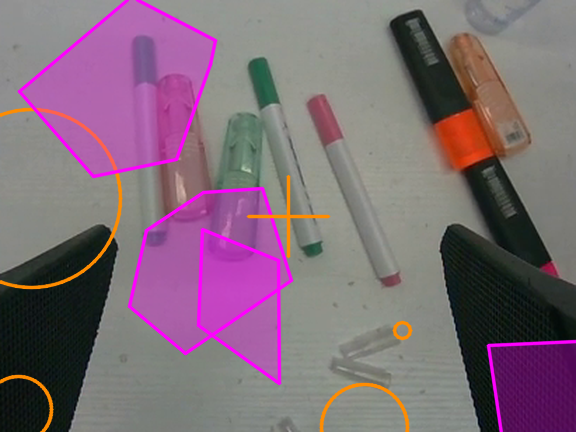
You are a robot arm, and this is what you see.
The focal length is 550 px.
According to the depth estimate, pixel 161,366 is 0.310 m from the camera.
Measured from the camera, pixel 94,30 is 0.323 m away.
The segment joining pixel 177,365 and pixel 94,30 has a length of 0.202 m.
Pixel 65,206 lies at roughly 0.311 m from the camera.
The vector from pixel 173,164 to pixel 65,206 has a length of 0.065 m.
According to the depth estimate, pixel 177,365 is 0.312 m from the camera.
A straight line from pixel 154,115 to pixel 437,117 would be 0.171 m long.
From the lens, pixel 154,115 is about 0.316 m away.
